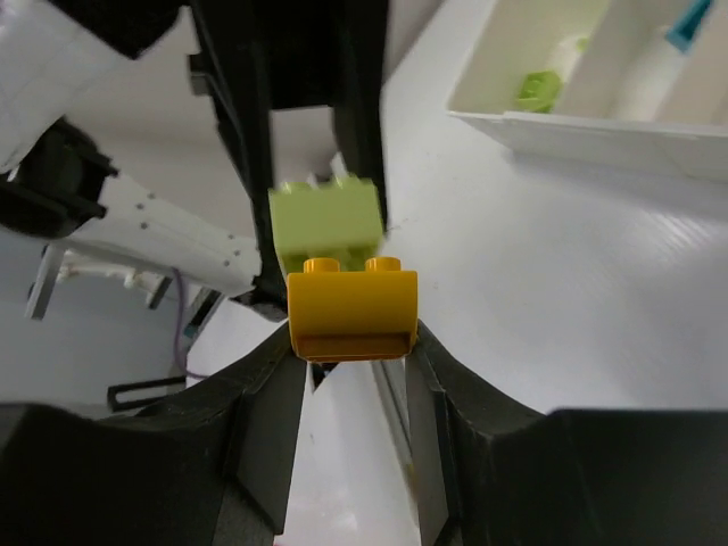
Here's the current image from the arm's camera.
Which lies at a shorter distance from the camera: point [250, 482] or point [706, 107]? point [250, 482]
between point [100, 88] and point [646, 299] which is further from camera point [100, 88]
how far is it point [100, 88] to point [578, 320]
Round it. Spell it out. sixty-nine centimetres
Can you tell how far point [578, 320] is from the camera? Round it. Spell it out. thirty-six centimetres
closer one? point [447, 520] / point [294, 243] point [447, 520]
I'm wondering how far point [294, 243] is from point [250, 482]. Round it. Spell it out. seven centimetres
